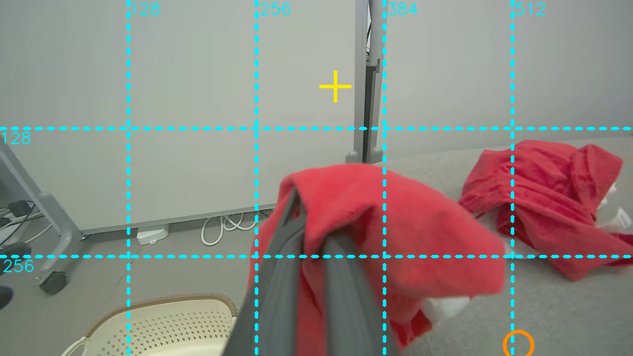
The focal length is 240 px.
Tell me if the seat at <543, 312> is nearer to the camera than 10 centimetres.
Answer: No
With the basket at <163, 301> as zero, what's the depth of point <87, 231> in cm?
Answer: The gap is 31.1 centimetres.
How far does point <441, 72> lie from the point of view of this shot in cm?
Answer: Looks like 64.7 centimetres.
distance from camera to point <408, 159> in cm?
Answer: Roughly 47.4 centimetres from the viewpoint.
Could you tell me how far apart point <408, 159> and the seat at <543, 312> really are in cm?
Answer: Approximately 31.3 centimetres.
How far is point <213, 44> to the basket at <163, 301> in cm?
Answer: Around 56.6 centimetres, point to point.
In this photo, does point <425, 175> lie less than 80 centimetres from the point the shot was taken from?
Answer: Yes
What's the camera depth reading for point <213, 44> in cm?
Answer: About 55.1 centimetres.
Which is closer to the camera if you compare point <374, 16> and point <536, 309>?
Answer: Should be point <536, 309>.
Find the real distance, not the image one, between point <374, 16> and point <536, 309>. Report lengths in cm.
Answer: About 61.4 centimetres, straight-line.
